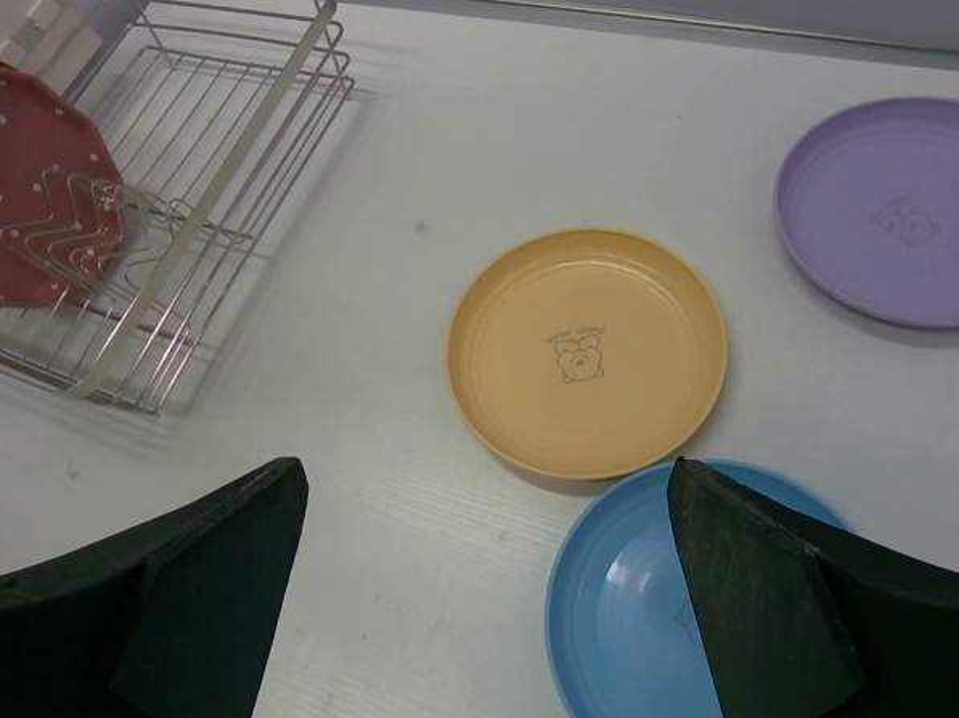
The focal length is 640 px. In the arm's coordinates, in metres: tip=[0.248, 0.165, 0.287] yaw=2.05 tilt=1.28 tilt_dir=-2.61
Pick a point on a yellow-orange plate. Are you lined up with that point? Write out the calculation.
Yellow-orange plate: at (588, 354)
Going straight down, the gripper lands at: (570, 592)
Offset right in the image ~ 0.023 m
Offset up in the image ~ 0.167 m
Image right, in the arm's axes = (cos(yaw), sin(yaw)) = (cos(2.05), sin(2.05)) = (-0.461, 0.887)
Image up, in the arm's axes = (-sin(yaw), cos(yaw)) = (-0.887, -0.461)
Move = offset right * image right + offset up * image up = 0.023 * (-0.461, 0.887) + 0.167 * (-0.887, -0.461) = (-0.159, -0.057) m
Goal = tip + move = (0.248, 0.165) + (-0.159, -0.057) = (0.089, 0.108) m
Distance to move = sqrt((-0.159)**2 + (-0.057)**2) = 0.169 m
Lined up (within 0.02 m)? 0.169 >= 0.02, so no
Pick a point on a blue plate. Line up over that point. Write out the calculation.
Blue plate: at (641, 627)
Going straight down, the gripper lands at: (570, 592)
Offset right in the image ~ 0.043 m
Offset up in the image ~ -0.021 m
Image right, in the arm's axes = (cos(yaw), sin(yaw)) = (cos(2.05), sin(2.05)) = (-0.461, 0.887)
Image up, in the arm's axes = (-sin(yaw), cos(yaw)) = (-0.887, -0.461)
Move = offset right * image right + offset up * image up = 0.043 * (-0.461, 0.887) + (-0.021) * (-0.887, -0.461) = (-0.001, 0.048) m
Goal = tip + move = (0.248, 0.165) + (-0.001, 0.048) = (0.247, 0.213) m
Distance to move = sqrt((-0.001)**2 + 0.048**2) = 0.048 m
Lined up before moving (within 0.02 m)? 0.048 >= 0.02, so no
